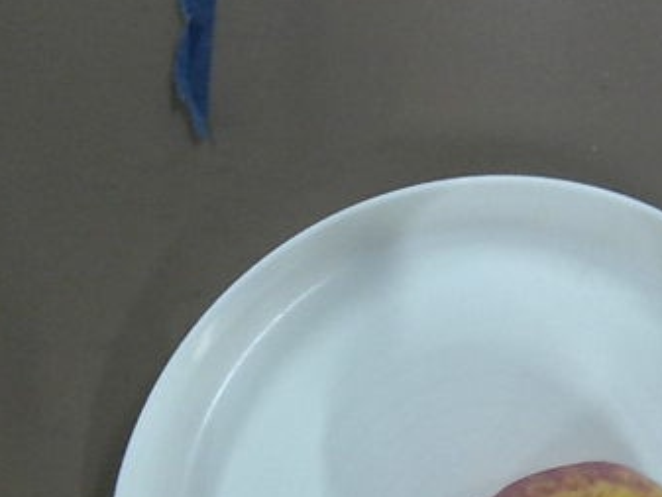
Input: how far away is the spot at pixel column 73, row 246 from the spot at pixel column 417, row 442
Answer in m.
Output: 0.100 meters
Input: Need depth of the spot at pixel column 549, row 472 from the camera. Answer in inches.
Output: 8.1 inches
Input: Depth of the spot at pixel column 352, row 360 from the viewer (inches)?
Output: 9.0 inches
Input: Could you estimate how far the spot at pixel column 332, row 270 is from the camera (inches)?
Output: 8.8 inches
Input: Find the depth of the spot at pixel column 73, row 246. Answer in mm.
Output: 238 millimeters
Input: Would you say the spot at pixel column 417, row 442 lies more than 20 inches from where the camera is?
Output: No
